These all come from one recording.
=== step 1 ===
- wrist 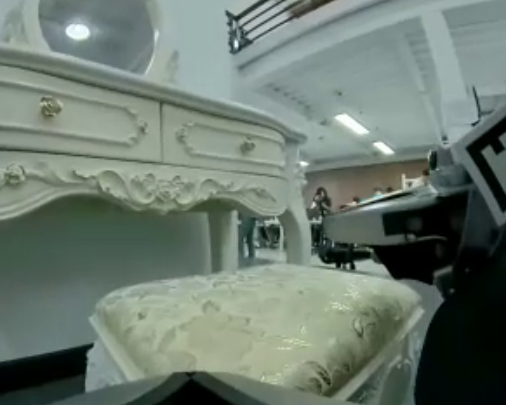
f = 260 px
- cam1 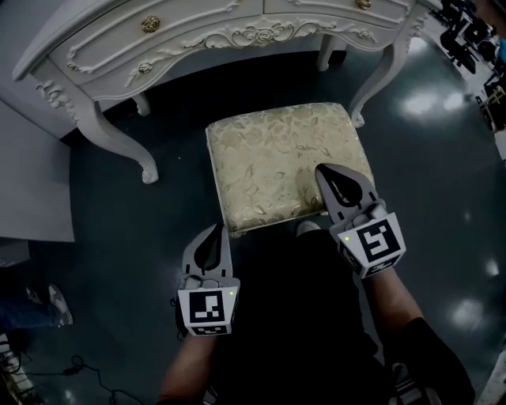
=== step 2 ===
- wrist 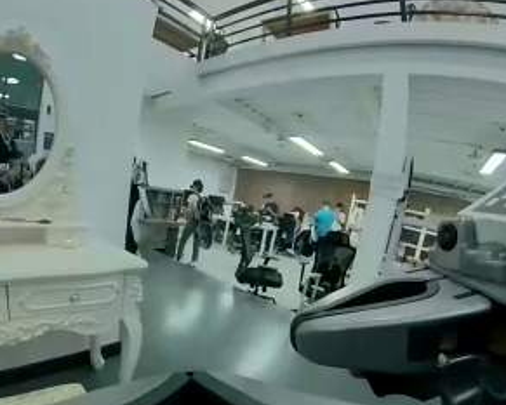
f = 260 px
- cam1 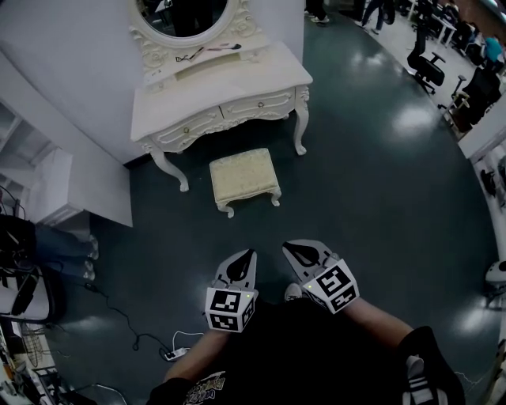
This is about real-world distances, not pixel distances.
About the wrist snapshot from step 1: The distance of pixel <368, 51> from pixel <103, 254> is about 139.5in.
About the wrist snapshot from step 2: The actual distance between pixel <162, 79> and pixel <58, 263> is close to 124.9in.
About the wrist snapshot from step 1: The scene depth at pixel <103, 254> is 28.0in.
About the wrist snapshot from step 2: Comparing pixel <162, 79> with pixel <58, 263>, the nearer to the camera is pixel <58, 263>.
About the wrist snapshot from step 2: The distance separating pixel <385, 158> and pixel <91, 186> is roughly 82.5in.
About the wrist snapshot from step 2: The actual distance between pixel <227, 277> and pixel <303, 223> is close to 70.9in.
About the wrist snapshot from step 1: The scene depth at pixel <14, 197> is 10.1in.
